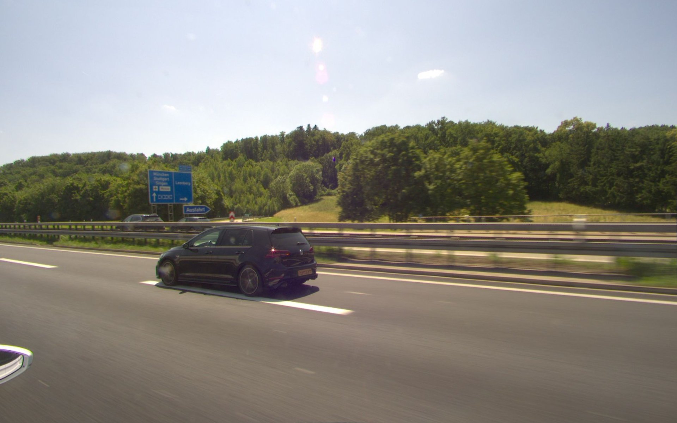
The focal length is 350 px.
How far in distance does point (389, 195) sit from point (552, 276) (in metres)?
26.6

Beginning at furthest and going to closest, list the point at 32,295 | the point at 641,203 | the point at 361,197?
the point at 641,203, the point at 361,197, the point at 32,295

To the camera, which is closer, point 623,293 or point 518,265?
point 623,293

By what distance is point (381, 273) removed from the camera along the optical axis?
33.4ft

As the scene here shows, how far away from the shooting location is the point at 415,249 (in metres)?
10.8

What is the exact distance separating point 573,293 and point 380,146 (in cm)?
3029

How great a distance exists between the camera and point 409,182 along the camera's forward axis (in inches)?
1275

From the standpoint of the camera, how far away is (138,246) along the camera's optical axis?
1910cm

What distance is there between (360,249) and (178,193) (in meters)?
40.0

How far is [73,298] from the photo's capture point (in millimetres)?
6932

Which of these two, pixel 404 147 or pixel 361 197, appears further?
pixel 361 197

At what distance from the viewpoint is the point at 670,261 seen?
8328 millimetres

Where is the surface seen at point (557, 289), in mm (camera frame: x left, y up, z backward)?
(-4885, -1537, -7723)

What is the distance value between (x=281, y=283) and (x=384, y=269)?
15.7ft

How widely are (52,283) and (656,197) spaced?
327ft

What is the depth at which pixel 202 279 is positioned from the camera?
7.77 meters

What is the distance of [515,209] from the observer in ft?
90.8

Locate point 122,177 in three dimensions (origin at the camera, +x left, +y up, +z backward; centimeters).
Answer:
(4090, 739, -6539)

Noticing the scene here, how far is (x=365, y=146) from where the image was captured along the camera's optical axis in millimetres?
37895

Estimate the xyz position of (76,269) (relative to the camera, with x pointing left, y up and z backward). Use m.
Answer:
(8.45, -1.61, -11.16)

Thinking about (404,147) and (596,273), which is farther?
(404,147)

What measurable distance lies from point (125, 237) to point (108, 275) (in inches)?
541

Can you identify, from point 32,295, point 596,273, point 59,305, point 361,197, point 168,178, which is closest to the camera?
point 59,305
